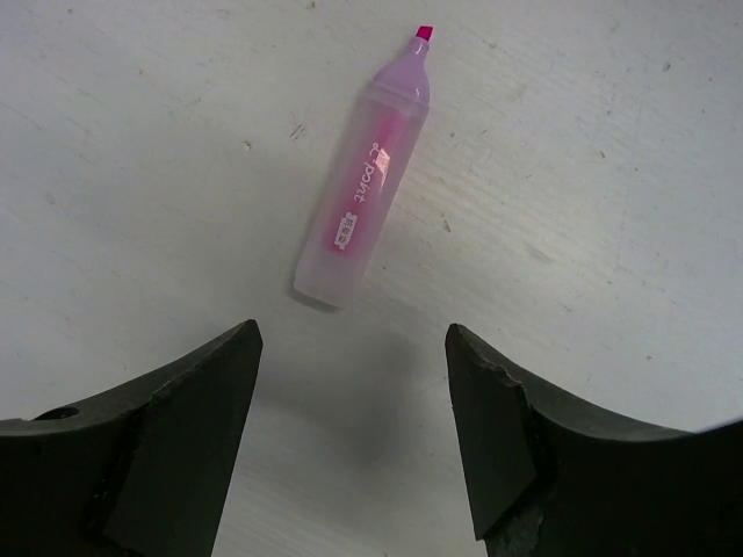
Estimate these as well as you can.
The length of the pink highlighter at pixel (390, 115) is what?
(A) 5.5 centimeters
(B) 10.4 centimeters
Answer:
(B) 10.4 centimeters
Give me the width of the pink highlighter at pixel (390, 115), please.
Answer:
2.3 centimeters
